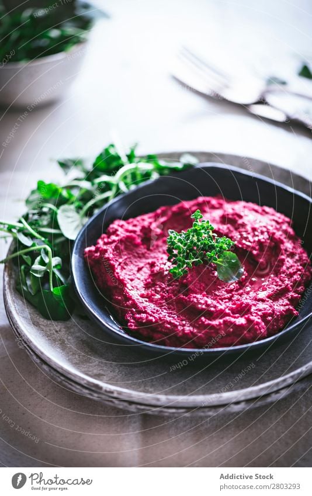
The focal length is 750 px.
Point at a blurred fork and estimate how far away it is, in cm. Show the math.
Pixel: (220, 80)
Edges: (178, 57), (261, 99)
Span in the image = sqrt((261 - 178)^2 + (99 - 57)^2) = 93 px
Real span ≈ 8.4 cm
Depth = focal length * real span / span in the image = 750 * 8.4 / 93 = 67.7 cm
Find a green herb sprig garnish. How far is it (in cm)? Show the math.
Pixel: (202, 250)
Edges: (167, 236), (243, 269)
Span in the image = sqrt((243 - 167)^2 + (269 - 236)^2) = 83 px
Real span ≈ 5.1 cm
Depth = focal length * real span / span in the image = 750 * 5.1 / 83 = 46.1 cm
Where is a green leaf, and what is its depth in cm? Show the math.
Pixel: (69, 221)
Edges: (65, 205), (74, 239)
Span in the image = sqrt((74 - 65)^2 + (239 - 205)^2) = 35 px
Real span ≈ 2.5 cm
Depth = focal length * real span / span in the image = 750 * 2.5 / 35 = 53.6 cm
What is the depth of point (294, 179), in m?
0.555
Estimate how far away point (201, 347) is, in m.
0.447
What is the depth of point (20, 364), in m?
0.484
